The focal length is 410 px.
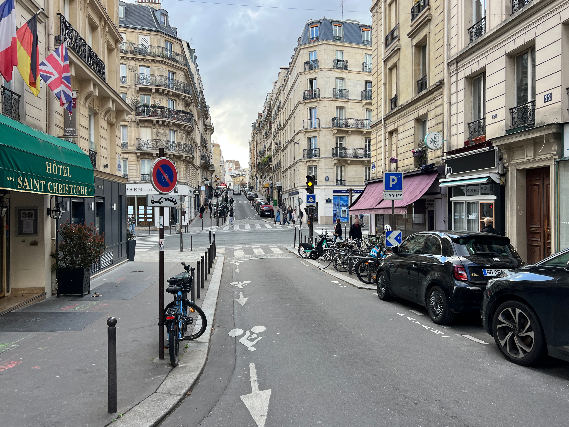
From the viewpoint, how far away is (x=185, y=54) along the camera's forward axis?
45.5m

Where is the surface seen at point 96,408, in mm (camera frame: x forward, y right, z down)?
(4039, -1842, 1908)

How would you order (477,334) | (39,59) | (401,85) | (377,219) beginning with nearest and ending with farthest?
1. (477,334)
2. (39,59)
3. (401,85)
4. (377,219)

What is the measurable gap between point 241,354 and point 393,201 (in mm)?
7614

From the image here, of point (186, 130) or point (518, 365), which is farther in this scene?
point (186, 130)

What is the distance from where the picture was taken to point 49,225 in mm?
9578

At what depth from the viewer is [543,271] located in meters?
4.89

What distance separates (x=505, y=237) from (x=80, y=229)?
907 centimetres

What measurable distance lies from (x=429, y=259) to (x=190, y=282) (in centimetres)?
421

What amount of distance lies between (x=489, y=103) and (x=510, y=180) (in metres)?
2.69

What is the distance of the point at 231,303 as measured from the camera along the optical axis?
9227mm

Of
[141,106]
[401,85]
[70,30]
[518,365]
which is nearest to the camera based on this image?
[518,365]

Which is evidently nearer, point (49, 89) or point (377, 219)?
point (49, 89)

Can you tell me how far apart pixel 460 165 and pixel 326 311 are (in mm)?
8738

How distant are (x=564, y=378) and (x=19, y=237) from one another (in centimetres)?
1027

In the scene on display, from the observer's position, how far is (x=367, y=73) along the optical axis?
45.7 m

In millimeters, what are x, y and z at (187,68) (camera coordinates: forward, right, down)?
(44594, -10497, -15628)

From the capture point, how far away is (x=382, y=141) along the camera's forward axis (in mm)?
21531

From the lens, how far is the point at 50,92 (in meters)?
9.70

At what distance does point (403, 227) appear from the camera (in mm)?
19828

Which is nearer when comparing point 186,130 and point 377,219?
point 377,219

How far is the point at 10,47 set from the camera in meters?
7.16

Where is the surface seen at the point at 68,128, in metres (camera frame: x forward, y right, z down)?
(10.58, -5.53, -2.18)
